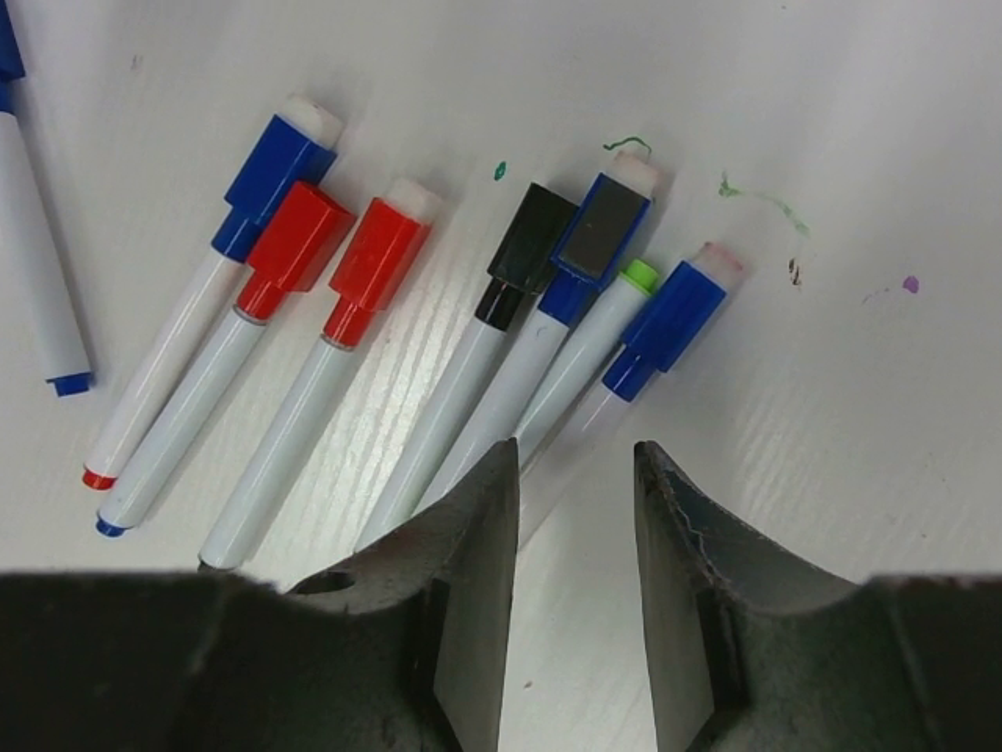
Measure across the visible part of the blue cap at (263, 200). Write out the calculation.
True size ≈ 3.4 cm
Opposite edges: (228, 255), (304, 137)
Size in pixels = √((304 − 228)² + (255 − 137)²) = 140 px
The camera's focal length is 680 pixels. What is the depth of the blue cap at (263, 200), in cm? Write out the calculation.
Distance from the camera = focal length × true size / size in pixels = 680 × 3.4 / 140 = 16.5 cm
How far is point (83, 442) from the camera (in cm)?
18.0
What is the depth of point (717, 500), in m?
0.164
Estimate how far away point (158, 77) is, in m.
0.168
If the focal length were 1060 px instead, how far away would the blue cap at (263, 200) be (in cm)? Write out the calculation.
Distance from the camera = focal length × true size / size in pixels = 1060 × 3.4 / 140 = 25.7 cm
